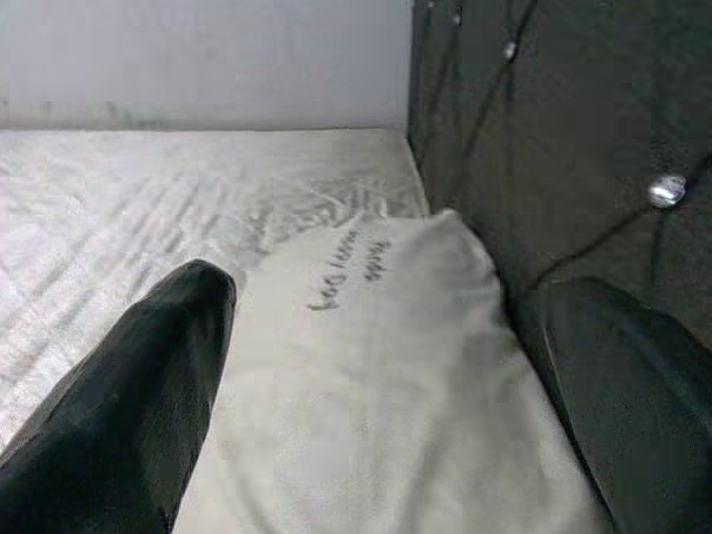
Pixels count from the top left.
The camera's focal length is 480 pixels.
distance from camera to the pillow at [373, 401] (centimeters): 34.1
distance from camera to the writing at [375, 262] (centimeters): 49.6
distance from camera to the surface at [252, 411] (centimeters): 35.3
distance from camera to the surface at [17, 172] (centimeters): 109.9
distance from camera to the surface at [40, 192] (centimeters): 100.9
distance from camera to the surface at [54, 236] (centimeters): 85.9
